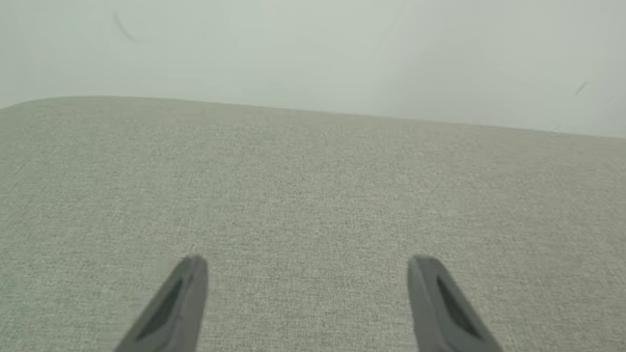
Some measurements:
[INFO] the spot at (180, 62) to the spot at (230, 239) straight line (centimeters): 39.7
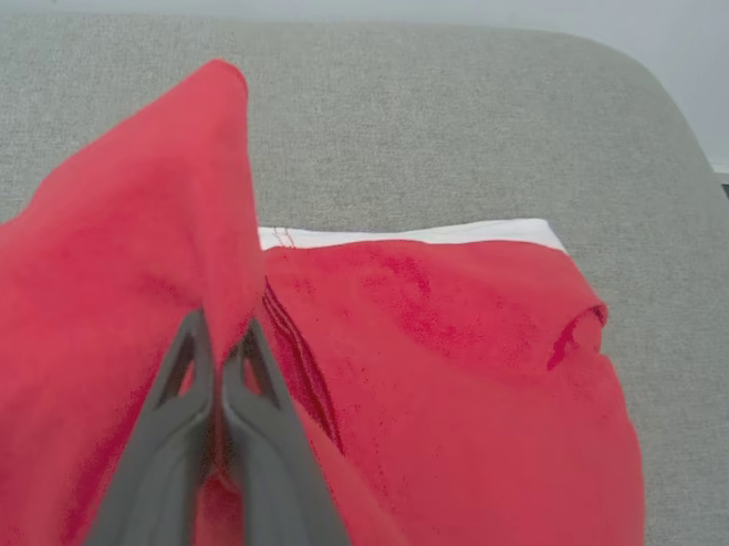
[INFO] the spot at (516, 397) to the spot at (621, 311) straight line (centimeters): 10.5
